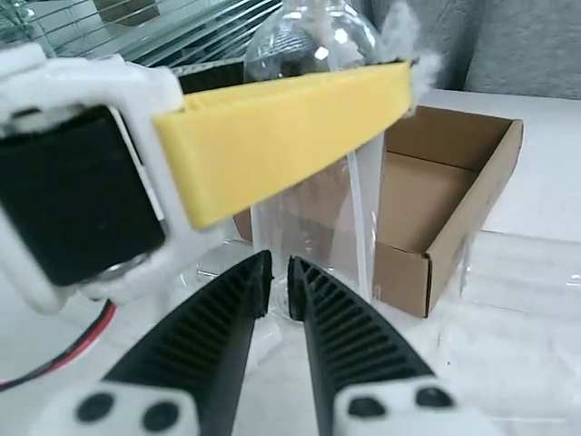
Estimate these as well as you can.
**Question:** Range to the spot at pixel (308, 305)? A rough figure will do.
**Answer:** approx. 11 centimeters

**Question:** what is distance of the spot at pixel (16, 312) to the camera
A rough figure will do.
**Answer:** approx. 31 centimeters

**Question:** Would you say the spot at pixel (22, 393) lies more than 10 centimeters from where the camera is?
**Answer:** yes

